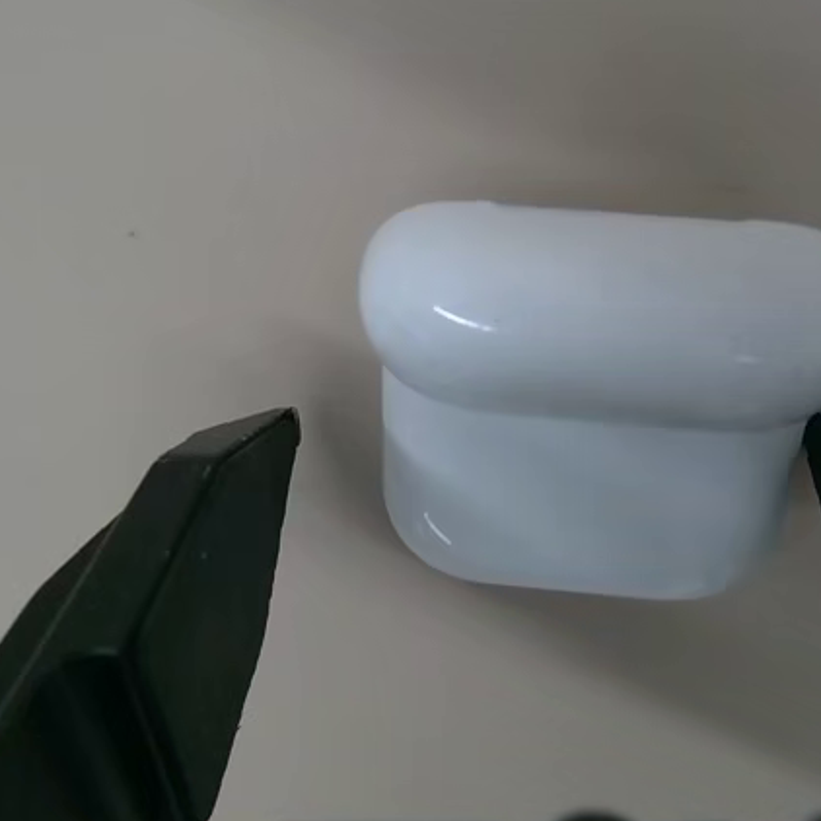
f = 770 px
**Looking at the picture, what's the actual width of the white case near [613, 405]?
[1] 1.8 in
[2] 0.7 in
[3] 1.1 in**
[1] 1.8 in

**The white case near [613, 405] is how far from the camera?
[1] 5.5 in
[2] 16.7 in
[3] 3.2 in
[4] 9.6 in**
[3] 3.2 in

